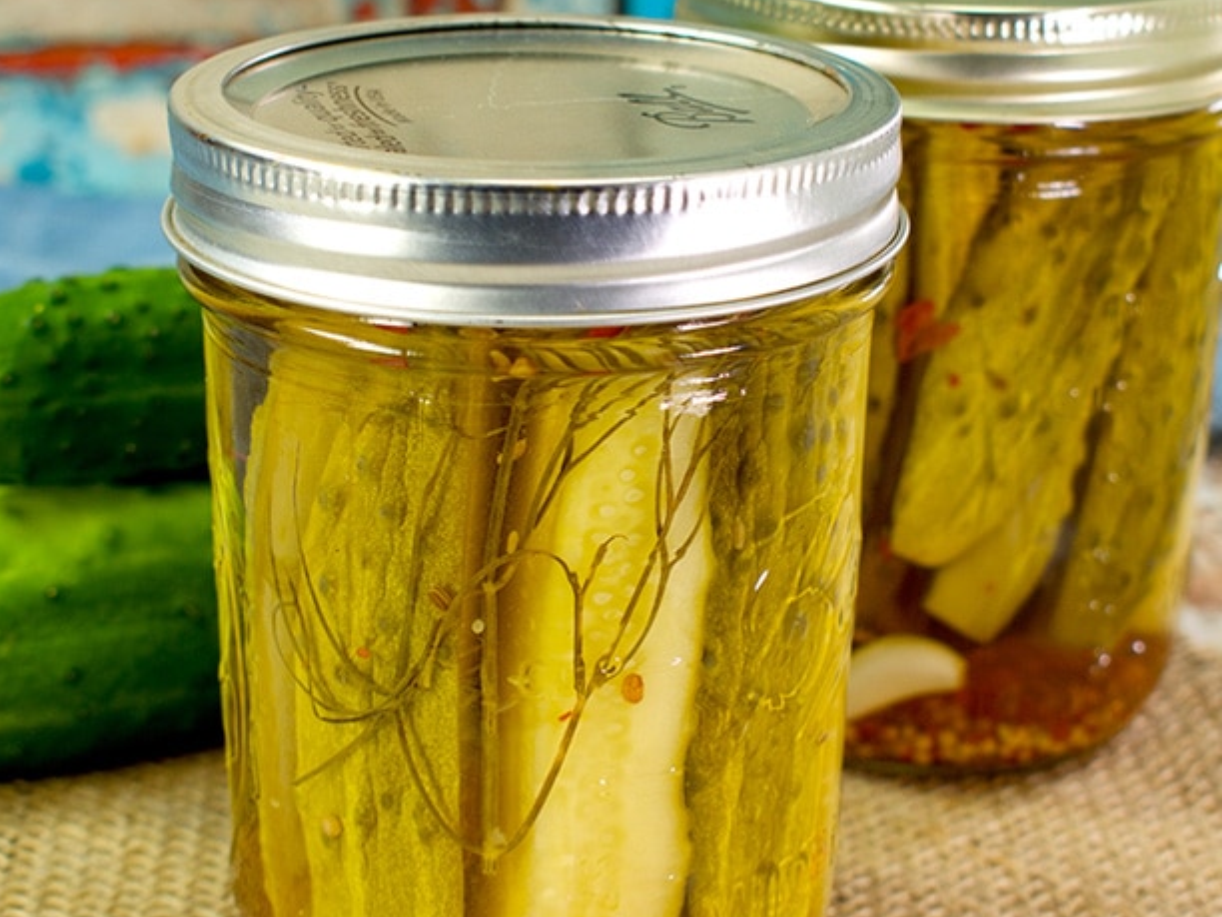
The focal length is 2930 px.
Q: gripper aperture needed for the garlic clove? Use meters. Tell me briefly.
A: Approximately 0.010 metres.
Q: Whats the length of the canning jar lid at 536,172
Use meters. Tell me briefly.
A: 0.086 metres end to end.
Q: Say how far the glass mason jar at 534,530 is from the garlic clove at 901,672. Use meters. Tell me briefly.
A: 0.125 metres or so.
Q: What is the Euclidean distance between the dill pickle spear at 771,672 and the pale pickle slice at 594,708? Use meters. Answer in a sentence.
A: My estimate is 0.027 metres.
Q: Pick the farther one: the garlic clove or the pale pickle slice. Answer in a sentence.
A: The garlic clove lies farther out.
